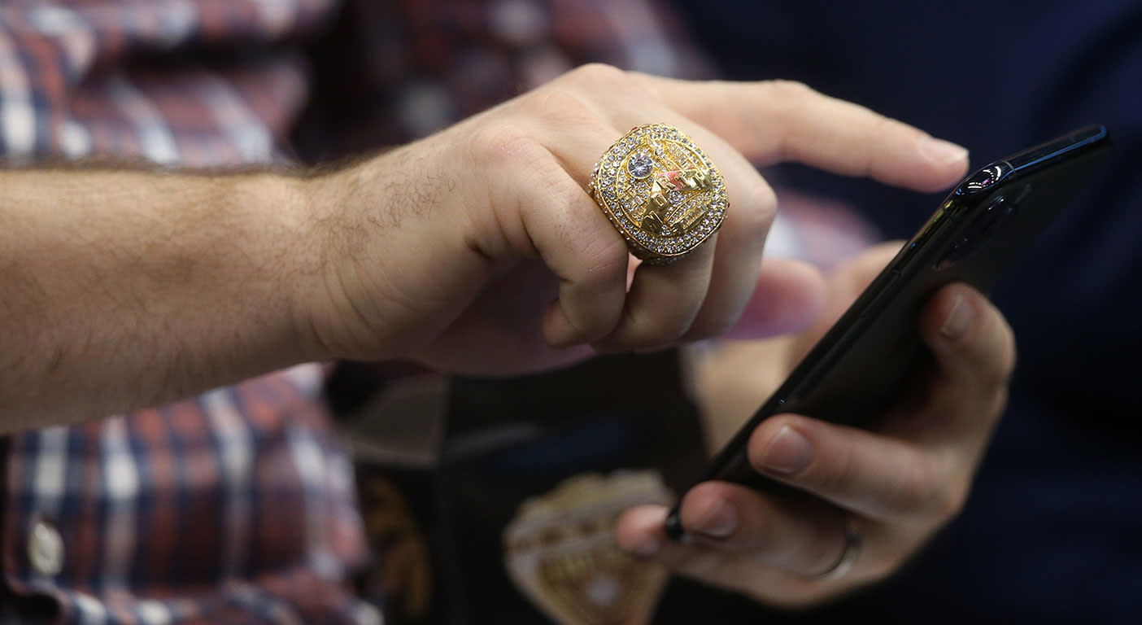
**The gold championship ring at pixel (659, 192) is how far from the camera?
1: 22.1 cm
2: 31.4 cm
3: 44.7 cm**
2: 31.4 cm

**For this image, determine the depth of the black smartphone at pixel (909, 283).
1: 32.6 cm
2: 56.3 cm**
1: 32.6 cm

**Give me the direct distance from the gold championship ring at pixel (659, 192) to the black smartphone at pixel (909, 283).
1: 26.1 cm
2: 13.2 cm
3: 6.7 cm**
3: 6.7 cm

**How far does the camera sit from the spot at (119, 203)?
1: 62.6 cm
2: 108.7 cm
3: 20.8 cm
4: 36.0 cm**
4: 36.0 cm

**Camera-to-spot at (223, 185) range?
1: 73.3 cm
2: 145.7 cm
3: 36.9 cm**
3: 36.9 cm

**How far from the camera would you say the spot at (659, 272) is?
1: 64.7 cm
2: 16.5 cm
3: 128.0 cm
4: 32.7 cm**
4: 32.7 cm

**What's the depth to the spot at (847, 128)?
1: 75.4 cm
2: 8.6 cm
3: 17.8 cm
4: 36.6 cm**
4: 36.6 cm

